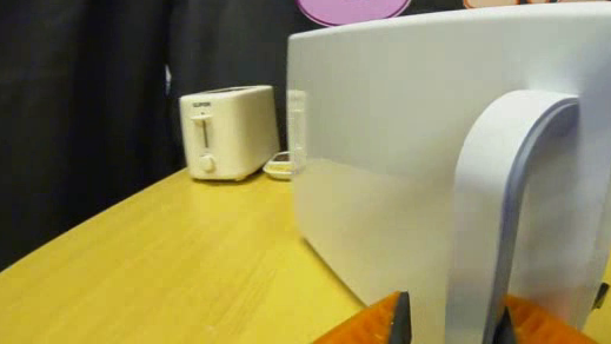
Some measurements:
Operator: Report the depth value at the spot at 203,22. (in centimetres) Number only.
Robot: 83.9
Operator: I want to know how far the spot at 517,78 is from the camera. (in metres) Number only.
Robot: 0.105
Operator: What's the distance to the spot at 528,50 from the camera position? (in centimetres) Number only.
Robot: 9.9
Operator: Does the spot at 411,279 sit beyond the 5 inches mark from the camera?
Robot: Yes.
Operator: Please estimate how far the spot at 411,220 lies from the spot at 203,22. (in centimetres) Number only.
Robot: 84.9
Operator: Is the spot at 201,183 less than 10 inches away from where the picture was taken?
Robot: No.
